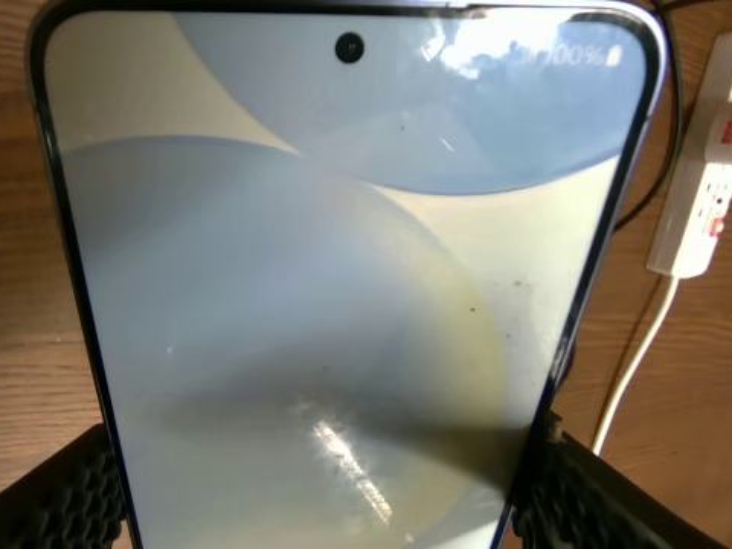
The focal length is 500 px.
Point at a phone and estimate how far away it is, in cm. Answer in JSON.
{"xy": [340, 166], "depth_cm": 6.2}
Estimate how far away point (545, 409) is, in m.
0.083
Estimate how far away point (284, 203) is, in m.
0.065
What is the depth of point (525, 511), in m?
0.082
